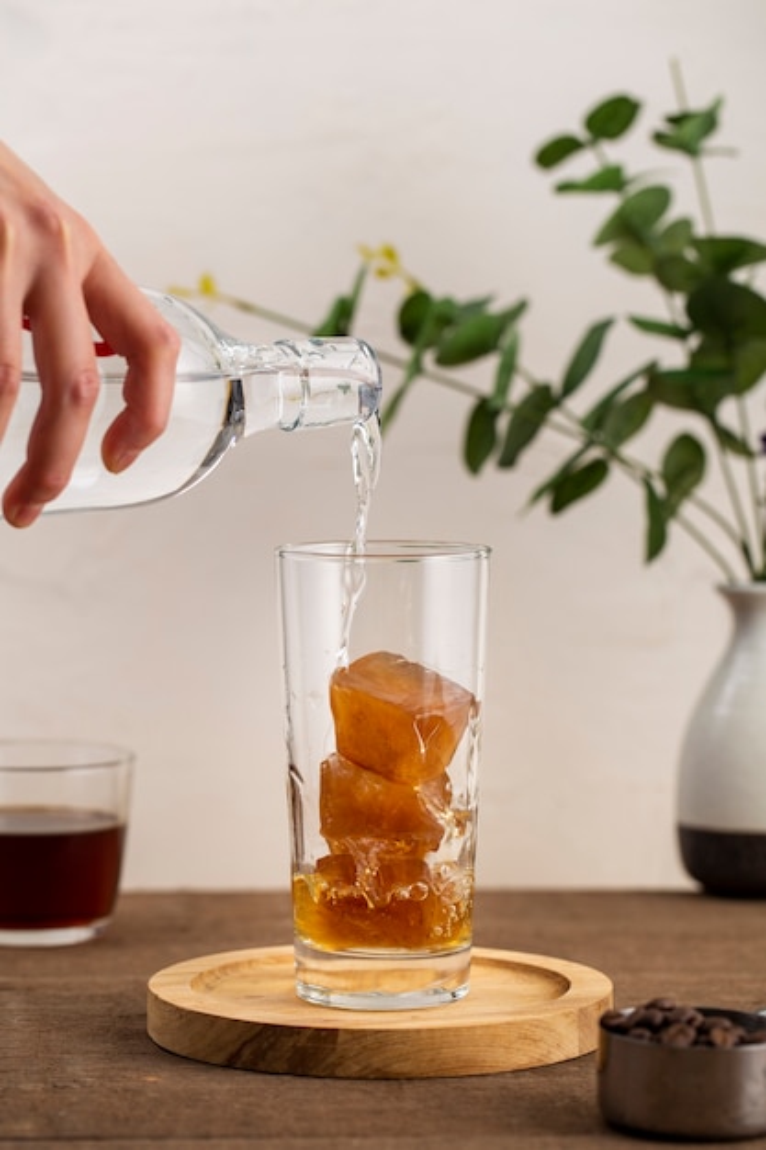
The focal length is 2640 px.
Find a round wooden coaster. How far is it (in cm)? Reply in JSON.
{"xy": [375, 1042], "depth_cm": 79.3}
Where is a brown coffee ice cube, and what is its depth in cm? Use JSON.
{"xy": [397, 717], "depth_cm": 81.6}
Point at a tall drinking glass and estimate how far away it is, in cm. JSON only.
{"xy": [384, 766], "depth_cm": 81.9}
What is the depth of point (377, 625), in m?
0.825
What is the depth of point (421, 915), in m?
0.824
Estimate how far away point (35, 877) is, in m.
1.022
